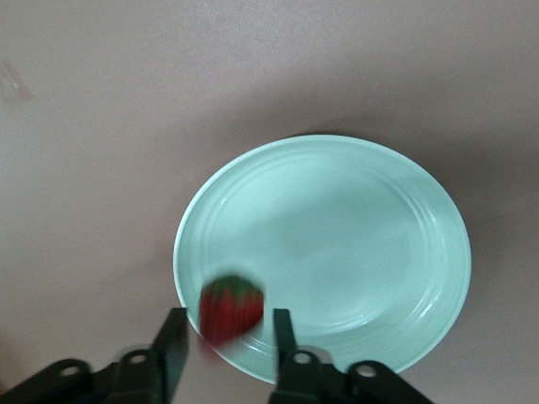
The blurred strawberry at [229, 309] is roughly 4.7 centimeters across.
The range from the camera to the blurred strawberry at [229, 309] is 23.0 centimeters.
